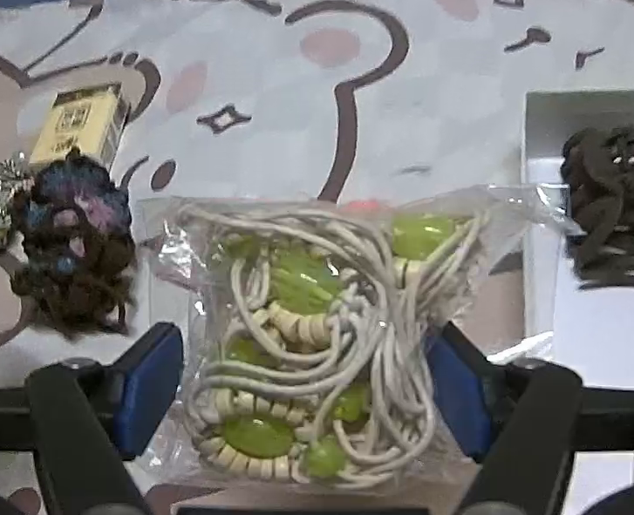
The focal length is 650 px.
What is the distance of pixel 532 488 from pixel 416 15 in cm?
42.8

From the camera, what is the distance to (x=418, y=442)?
128 mm

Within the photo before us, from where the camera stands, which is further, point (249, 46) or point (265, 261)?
point (249, 46)

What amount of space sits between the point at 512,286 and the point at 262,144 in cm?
17.5

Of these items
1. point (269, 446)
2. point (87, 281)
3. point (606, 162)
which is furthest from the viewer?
point (87, 281)

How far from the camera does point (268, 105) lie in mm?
412

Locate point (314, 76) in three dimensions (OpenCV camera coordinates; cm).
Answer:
(-0.2, -12.0, 42.1)

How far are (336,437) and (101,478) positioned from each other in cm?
7.0

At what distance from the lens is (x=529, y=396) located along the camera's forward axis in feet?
0.289

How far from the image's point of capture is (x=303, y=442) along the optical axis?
0.424 feet

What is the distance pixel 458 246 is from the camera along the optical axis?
0.134 meters

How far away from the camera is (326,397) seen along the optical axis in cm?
12.8

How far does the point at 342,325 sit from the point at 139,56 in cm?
39.7

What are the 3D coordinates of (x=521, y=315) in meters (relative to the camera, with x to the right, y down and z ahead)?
(0.097, 0.029, 0.299)

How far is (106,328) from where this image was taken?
1.084ft

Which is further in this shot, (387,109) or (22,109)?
(22,109)

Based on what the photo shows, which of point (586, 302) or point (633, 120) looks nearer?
point (586, 302)

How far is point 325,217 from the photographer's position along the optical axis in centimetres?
13.5

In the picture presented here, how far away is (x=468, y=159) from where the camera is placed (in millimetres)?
362

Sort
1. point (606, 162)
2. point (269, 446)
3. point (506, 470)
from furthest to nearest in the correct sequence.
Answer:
1. point (606, 162)
2. point (269, 446)
3. point (506, 470)

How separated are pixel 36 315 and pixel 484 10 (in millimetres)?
364

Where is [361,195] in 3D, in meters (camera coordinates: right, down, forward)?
(0.025, -0.034, 0.358)

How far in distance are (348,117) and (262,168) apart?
0.210ft
